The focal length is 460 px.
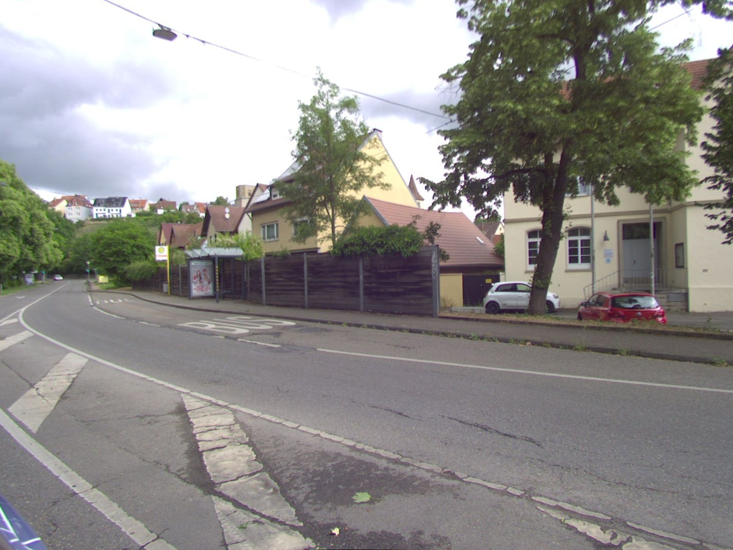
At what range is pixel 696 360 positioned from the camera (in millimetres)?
7311

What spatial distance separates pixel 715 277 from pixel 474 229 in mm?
20114

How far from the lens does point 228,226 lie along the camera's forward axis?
56553 mm

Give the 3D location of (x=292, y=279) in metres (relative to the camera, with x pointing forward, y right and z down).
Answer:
(18.15, -2.94, 0.19)

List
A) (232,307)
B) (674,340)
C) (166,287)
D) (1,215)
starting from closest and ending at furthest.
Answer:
(674,340), (232,307), (166,287), (1,215)

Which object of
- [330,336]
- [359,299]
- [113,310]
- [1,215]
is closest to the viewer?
[330,336]

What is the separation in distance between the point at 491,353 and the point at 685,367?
115 inches

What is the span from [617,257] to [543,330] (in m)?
15.6

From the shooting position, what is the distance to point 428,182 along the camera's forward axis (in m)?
15.1

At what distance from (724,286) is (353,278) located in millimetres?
15895

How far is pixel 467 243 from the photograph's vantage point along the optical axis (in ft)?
114

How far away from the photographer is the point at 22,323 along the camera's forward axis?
16158 mm

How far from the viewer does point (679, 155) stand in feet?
41.2

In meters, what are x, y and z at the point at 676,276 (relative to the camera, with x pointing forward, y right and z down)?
(21.89, 14.61, 0.05)

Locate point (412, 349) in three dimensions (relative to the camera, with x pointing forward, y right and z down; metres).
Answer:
(9.18, 0.91, 1.46)

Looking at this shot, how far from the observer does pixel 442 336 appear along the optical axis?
34.7 ft

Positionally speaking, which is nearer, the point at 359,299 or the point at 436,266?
the point at 436,266

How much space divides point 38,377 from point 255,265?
1397 cm

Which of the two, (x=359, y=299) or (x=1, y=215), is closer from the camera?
(x=359, y=299)

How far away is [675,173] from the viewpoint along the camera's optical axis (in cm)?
1267

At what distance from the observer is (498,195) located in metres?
14.6

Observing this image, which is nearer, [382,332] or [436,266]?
[382,332]

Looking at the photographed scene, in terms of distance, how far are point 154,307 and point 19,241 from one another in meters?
40.8
